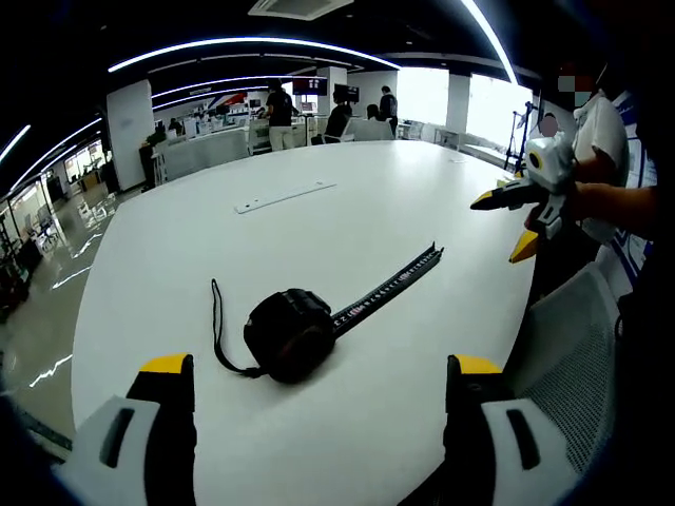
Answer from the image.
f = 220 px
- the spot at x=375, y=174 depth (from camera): 29.2 in
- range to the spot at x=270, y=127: 103.9 in
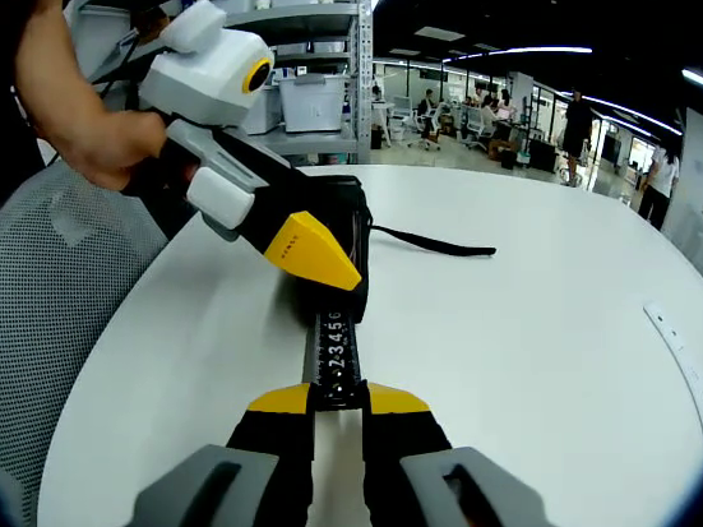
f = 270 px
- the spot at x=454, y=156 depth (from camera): 148.2 in
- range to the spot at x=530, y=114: 143.0 in
